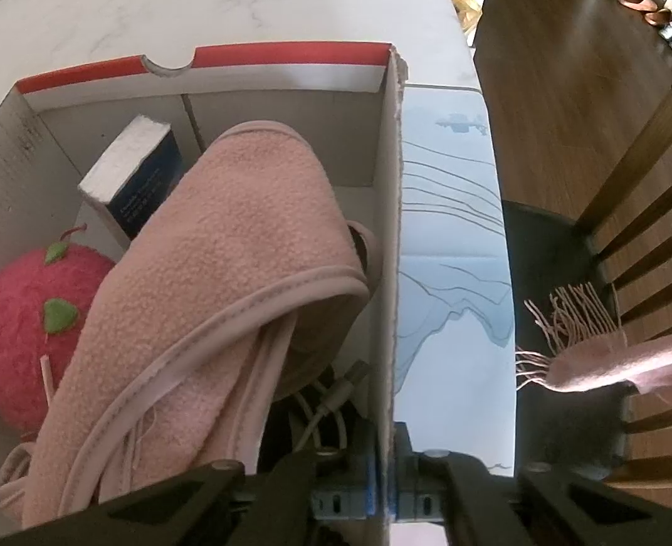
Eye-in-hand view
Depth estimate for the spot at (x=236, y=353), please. 13.1 centimeters
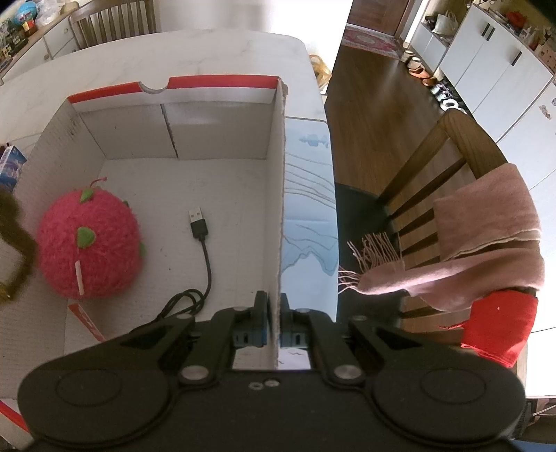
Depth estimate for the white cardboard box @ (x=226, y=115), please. 20.7 centimeters
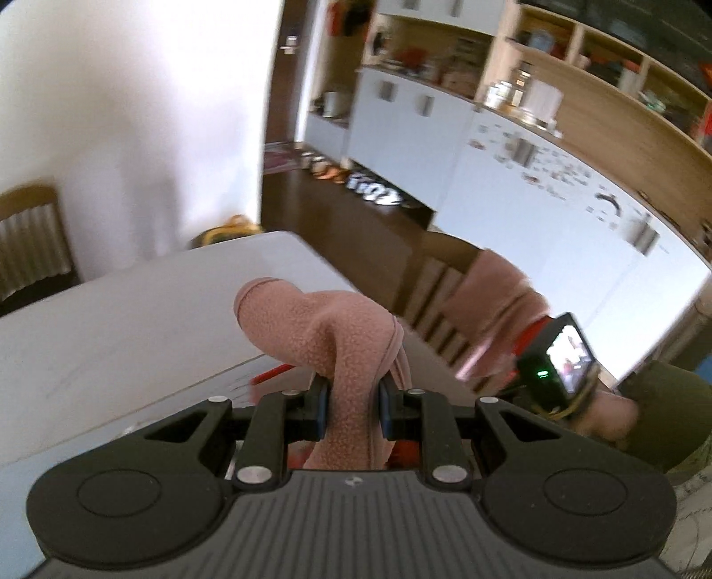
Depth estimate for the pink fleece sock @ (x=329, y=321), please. 13.7 centimeters
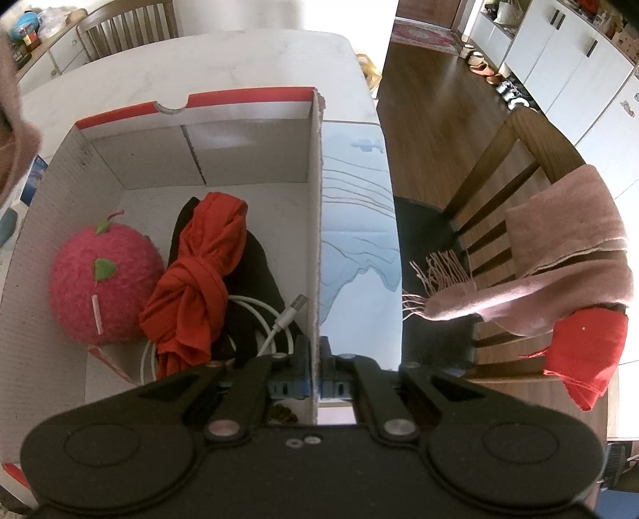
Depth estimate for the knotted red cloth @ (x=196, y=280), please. 16.0 centimeters
